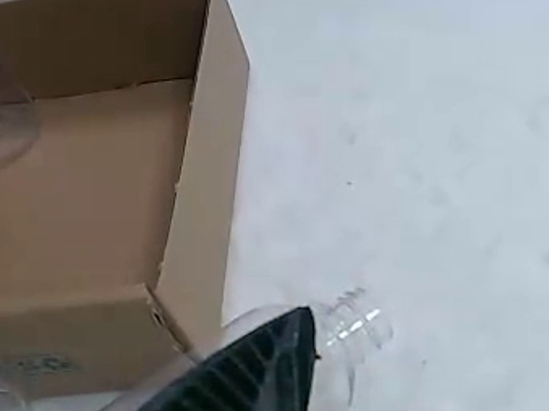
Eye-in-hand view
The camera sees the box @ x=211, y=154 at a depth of 10.3 in.
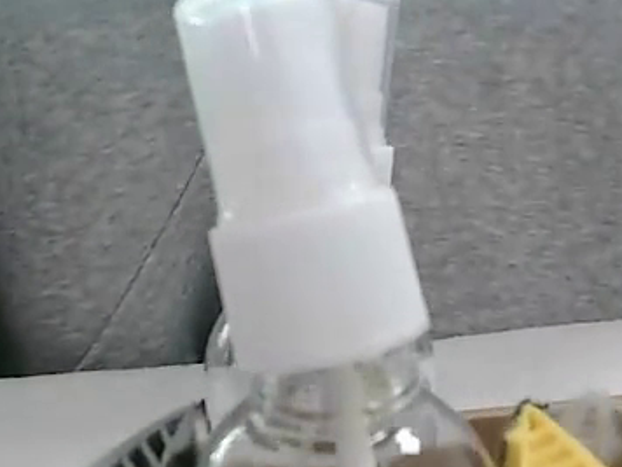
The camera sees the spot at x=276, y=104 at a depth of 3.2 in.
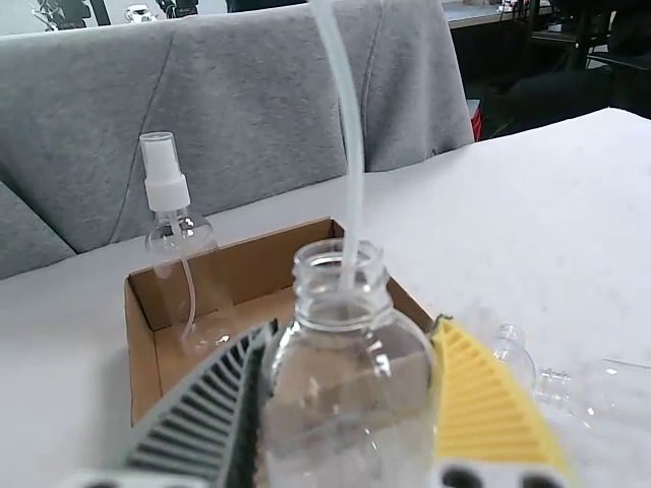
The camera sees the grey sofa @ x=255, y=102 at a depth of 18.0 in.
